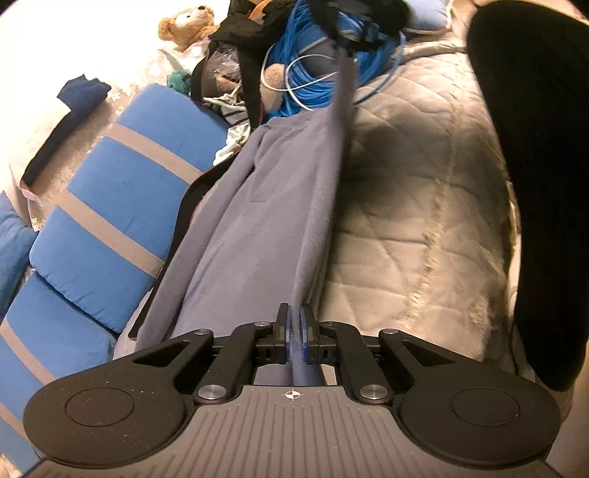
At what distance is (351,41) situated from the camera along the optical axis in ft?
0.833

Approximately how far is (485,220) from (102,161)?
0.715m

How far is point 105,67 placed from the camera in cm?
57.2

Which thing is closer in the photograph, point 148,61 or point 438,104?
point 438,104

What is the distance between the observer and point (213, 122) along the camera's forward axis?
2.025ft

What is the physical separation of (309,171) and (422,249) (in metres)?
0.173

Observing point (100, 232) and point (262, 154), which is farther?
point (100, 232)

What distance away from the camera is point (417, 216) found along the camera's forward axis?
207 millimetres

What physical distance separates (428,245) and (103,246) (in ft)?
1.968

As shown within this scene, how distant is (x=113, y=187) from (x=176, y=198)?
157 millimetres

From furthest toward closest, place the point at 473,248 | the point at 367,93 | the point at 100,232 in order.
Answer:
the point at 100,232, the point at 367,93, the point at 473,248

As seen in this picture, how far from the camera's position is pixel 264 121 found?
23.32 inches

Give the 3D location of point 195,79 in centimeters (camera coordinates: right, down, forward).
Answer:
(-24.7, -43.0, 57.1)

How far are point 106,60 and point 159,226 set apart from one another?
65.2 cm

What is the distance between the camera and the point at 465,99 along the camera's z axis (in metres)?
0.245

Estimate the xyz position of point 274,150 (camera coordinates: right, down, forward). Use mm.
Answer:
(-28, -151, 406)

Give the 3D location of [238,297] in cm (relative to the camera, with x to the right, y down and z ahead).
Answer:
(-5.1, 4.8, 25.4)

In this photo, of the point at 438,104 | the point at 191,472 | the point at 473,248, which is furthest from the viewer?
the point at 438,104

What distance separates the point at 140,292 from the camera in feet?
1.750

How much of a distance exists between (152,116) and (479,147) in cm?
67.4

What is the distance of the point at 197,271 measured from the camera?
1.143 ft

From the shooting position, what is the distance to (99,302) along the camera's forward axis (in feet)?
1.606

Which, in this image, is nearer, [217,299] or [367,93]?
[217,299]
